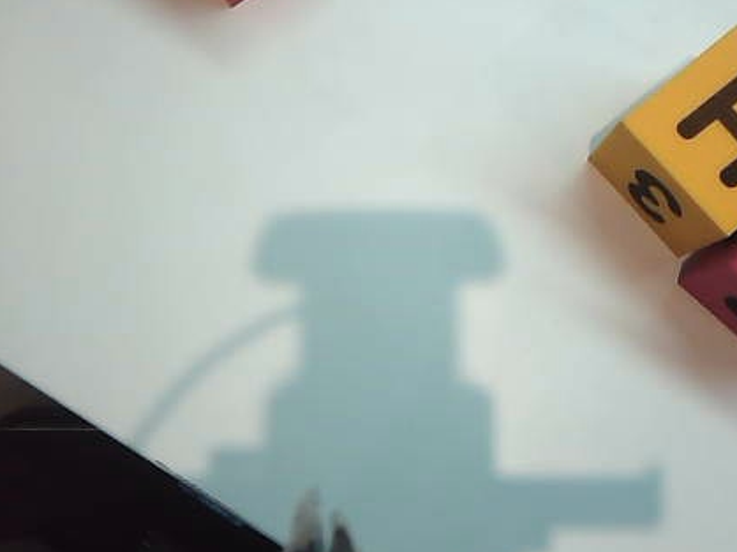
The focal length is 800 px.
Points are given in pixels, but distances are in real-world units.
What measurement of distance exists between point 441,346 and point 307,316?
51mm

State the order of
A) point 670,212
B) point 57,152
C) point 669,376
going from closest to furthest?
point 670,212
point 669,376
point 57,152

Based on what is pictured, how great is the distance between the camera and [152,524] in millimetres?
897

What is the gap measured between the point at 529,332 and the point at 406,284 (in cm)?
4.9

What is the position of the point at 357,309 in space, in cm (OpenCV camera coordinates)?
(-0.4, 1.2, 29.9)

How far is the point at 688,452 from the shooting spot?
287 mm

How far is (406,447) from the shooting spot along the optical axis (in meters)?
0.29

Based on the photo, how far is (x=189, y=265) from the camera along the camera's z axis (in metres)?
0.30

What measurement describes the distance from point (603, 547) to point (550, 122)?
15.6 centimetres

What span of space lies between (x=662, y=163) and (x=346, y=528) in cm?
16.6

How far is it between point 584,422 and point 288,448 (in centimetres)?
10.7

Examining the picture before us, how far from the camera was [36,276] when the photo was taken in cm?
30.7

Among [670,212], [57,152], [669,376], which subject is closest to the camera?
[670,212]

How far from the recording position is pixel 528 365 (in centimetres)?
29.4

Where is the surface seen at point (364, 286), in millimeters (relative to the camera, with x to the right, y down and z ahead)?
(-2, 4, 300)

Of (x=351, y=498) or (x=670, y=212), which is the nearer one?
(x=670, y=212)

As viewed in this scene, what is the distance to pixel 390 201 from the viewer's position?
303 mm

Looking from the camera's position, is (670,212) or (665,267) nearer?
(670,212)

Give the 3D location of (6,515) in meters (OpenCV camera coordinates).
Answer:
(-0.393, 0.259, 0.907)

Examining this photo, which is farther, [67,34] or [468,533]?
[67,34]

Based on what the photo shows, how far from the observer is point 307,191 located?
0.30 metres

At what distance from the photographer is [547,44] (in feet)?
1.00

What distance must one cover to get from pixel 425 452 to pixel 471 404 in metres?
0.02
